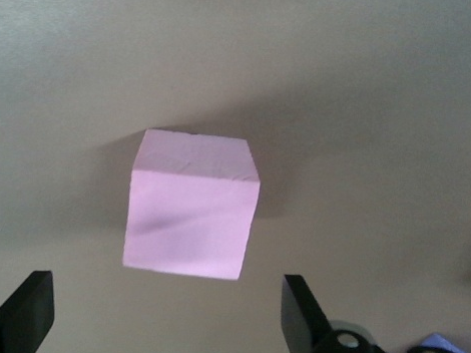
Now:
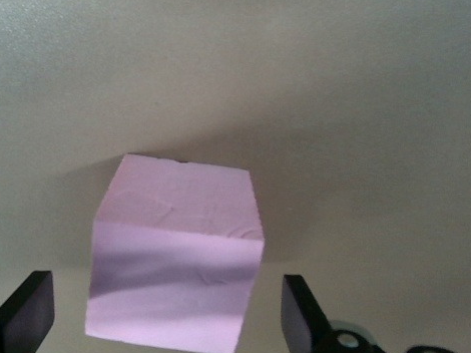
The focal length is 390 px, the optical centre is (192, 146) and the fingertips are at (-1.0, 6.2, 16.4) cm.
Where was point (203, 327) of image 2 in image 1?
[215, 254]
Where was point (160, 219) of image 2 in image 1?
[181, 169]
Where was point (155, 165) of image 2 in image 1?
[172, 136]
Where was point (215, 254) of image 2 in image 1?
[223, 194]
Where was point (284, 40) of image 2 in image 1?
[271, 34]
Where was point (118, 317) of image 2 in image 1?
[149, 248]
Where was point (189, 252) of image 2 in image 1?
[203, 192]
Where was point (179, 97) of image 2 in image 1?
[190, 82]
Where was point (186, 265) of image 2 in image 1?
[202, 203]
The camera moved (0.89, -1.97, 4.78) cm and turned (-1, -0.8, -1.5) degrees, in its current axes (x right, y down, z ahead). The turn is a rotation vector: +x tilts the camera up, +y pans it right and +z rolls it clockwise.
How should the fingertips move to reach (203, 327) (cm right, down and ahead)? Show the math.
In image 1: (215, 254)
Lens distortion: small
Corrected for the turn = (215, 254) rotated by (1, 0.8, 1.5) degrees = (218, 247)
Parallax in y = 247 - 327 = -80 px
Pixels from centre = 247 - 146 = 101 px
Depth = (focal length × move down - pixels from centre × move ahead) / parallax = (390 × (-1.97) - 101 × 4.78) / (-80) = (-768.3 - 482.78) / (-80) = -1251.08 / (-80) = 15.6 cm
Right of the camera = (x - centre x) × depth / focal length = (203 - 192) × 15.6 / 390 = 0.4 cm
Down from the camera = (y - centre y) × depth / focal length = (327 - 146) × 15.6 / 390 = 7.2 cm
Offset = (right, down, depth) - fingertips = (0.4, 7.2, 15.6) - (-1.0, 6.2, 16.4) = (1.4, 1.0, -0.8) cm
Would the fingertips close on that exact spot? maybe
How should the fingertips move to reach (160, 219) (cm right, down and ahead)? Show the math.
In image 1: (181, 169)
Lens distortion: small
Corrected for the turn = (181, 169) rotated by (1, 0.8, 1.5) degrees = (186, 162)
Parallax in y = 162 - 219 = -57 px
Pixels from centre = 162 - 146 = 16 px
Depth = (focal length × move down - pixels from centre × move ahead) / parallax = (390 × (-1.97) - 16 × 4.78) / (-57) = (-768.3 - 76.48) / (-57) = -844.78 / (-57) = 14.8 cm
Right of the camera = (x - centre x) × depth / focal length = (160 - 192) × 14.8 / 390 = -1.2 cm
Down from the camera = (y - centre y) × depth / focal length = (219 - 146) × 14.8 / 390 = 2.8 cm
Offset = (right, down, depth) - fingertips = (-1.2, 2.8, 14.8) - (-1.0, 6.2, 16.4) = (-0.2, -3.4, -1.6) cm
Would the fingertips close on that exact spot? no
